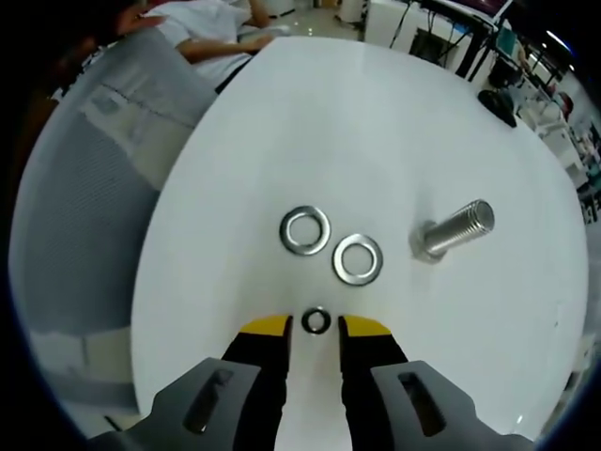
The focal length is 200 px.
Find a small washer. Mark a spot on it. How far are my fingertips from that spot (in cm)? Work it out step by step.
Where the fingertips would meet: at (312, 321), depth ≈ 12.5 cm
Small washer: at (353, 240), depth ≈ 13.4 cm
Forward = object depth - fingertip depth = 13.4 - 12.5 = 0.9 cm
Right of the fingertips ≈ 2.8 cm
Down from the fingertips ≈ -5.5 cm
Distance = sqrt(forward^2 + right^2 + down^2) = sqrt(0.9^2 + 2.8^2 + (-5.5)^2) = 6.2 cm
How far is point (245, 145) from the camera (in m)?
0.164
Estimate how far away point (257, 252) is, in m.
0.135
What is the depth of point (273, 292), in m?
0.127
